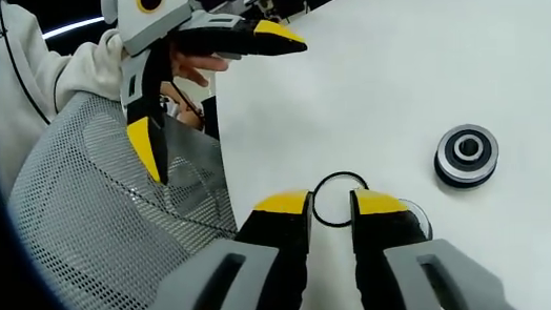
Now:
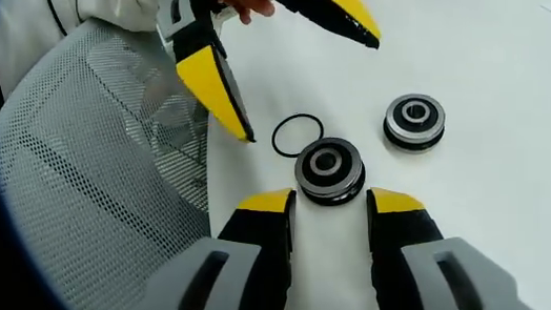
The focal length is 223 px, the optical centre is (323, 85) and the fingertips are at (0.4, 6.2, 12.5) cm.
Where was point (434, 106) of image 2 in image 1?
[485, 136]
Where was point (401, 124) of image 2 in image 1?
[455, 164]
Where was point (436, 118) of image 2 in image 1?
[490, 151]
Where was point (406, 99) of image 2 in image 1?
[455, 133]
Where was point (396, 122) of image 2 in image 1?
[450, 162]
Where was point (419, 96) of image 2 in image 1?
[465, 127]
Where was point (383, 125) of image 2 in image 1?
[434, 167]
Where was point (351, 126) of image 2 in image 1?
[396, 175]
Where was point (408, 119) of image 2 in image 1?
[462, 157]
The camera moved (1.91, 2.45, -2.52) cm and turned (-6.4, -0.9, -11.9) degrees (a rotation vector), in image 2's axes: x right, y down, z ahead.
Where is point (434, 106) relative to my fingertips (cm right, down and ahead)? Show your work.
In image 1: (485, 136)
Lens distortion: too large to triangulate
Estimated depth ≈ 14.0 cm
Right of the camera ≈ 7.7 cm
Down from the camera ≈ 1.5 cm
From the fingertips = (right, down, depth) − fingertips = (7.7, 1.5, 14.0) − (0.4, 6.2, 12.5) = (7.3, -4.7, 1.5) cm
Is that point where the fingertips would close? no
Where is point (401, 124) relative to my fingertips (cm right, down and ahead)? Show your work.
In image 1: (455, 164)
Lens distortion: too large to triangulate
Estimated depth ≈ 13.9 cm
Right of the camera ≈ 5.1 cm
Down from the camera ≈ 2.6 cm
From the fingertips = (right, down, depth) − fingertips = (5.1, 2.6, 13.9) − (0.4, 6.2, 12.5) = (4.7, -3.6, 1.4) cm
Is that point where the fingertips would close? no
